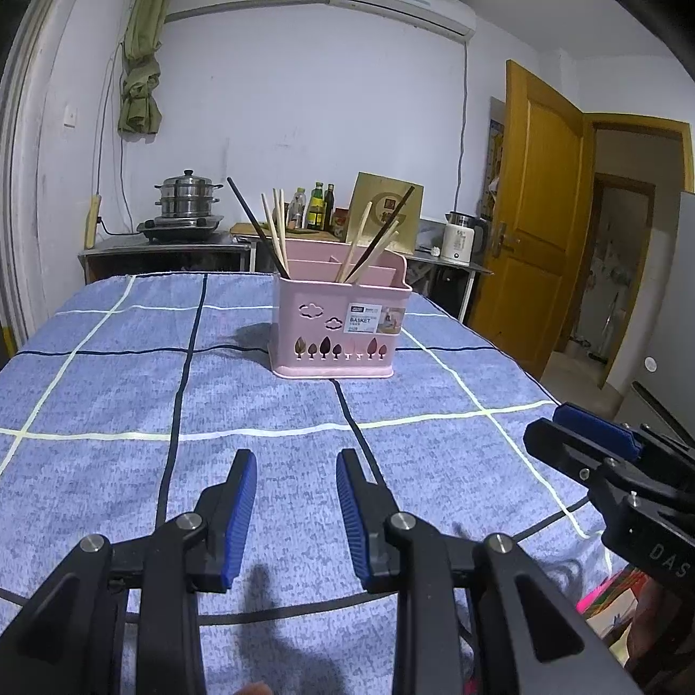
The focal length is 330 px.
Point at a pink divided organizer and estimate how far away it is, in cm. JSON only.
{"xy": [330, 329], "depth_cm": 34.8}
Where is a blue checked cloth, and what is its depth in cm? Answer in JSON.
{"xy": [63, 452], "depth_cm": 22.1}
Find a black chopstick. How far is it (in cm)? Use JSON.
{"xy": [280, 266], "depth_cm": 31.8}
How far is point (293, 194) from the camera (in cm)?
152.3
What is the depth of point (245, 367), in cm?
36.7
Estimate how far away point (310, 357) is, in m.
0.365
